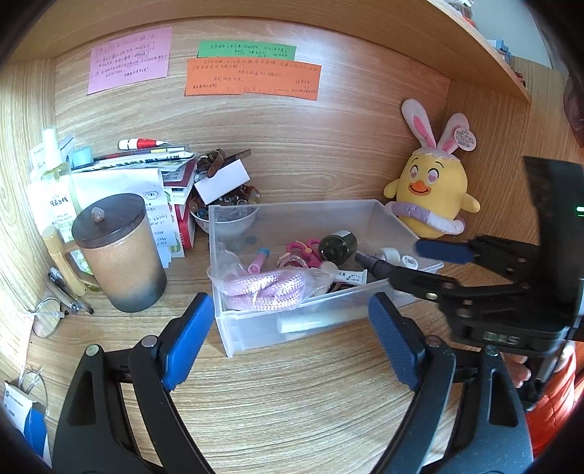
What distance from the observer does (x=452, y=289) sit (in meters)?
0.11

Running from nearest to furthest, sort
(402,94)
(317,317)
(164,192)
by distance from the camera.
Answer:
1. (317,317)
2. (164,192)
3. (402,94)

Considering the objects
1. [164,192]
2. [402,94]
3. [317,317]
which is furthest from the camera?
[402,94]

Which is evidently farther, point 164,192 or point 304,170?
point 304,170

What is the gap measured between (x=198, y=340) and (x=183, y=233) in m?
0.22

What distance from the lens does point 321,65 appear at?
28.1 cm

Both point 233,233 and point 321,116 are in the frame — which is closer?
point 233,233

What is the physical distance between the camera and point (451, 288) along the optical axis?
0.11 metres

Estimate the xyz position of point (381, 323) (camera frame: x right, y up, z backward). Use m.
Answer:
(0.042, -0.042, -0.094)

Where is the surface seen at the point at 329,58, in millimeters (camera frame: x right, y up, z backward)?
(61, 287, -276)

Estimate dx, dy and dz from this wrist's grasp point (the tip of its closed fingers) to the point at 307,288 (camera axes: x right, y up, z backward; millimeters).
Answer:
(12, -5, -35)

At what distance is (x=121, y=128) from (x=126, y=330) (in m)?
0.29

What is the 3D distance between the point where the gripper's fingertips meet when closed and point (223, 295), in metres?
0.06

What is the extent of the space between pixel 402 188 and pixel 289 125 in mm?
245

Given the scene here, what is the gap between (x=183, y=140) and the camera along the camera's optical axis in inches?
11.74

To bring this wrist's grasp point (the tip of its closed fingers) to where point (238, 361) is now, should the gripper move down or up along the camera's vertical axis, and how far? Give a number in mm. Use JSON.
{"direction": "down", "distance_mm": 87}

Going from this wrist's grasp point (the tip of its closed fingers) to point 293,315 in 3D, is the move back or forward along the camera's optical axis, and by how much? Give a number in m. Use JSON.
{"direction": "forward", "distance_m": 0.047}

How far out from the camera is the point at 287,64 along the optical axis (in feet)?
0.88

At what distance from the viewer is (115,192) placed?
0.616 feet

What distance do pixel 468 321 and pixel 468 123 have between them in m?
0.46

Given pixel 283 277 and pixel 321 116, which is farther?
pixel 321 116

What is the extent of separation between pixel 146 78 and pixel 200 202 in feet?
0.72

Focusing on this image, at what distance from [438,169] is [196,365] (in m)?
0.45

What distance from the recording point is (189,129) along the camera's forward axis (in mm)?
291

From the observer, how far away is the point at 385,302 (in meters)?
0.10

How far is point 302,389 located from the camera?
17.2 cm

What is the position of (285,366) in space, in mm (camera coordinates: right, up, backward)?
(-6, -127, -191)
